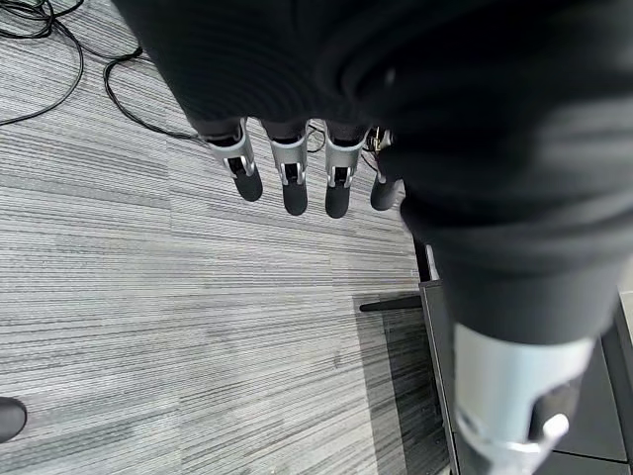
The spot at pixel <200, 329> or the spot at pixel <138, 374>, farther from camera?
spot at pixel <200, 329>
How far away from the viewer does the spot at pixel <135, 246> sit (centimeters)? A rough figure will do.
58
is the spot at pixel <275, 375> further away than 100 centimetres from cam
nope
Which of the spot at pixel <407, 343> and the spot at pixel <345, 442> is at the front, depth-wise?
spot at pixel <345, 442>
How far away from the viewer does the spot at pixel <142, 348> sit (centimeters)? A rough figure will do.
56
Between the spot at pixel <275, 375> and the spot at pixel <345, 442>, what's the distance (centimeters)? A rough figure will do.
31
